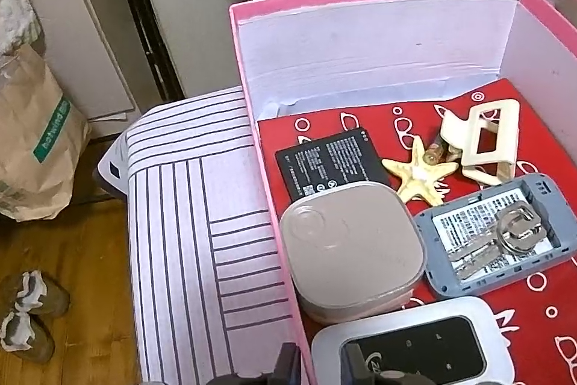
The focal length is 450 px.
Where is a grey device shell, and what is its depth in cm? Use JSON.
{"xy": [567, 219], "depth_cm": 23.4}
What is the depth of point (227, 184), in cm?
30.3
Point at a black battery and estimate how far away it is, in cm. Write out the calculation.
Position in the image: (329, 161)
Edges: (284, 180), (379, 156)
Span in pixels = sqrt((379 - 284)^2 + (180 - 156)^2) = 98 px
True span ≈ 6.4 cm
Distance from the camera = focal length * true span / span in pixels = 450 * 6.4 / 98 = 29.4 cm
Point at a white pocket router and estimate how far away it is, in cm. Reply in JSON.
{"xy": [417, 354], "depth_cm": 21.5}
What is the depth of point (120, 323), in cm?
97.5
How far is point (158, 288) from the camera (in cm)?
26.6
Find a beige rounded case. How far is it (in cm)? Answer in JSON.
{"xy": [350, 249], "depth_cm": 23.7}
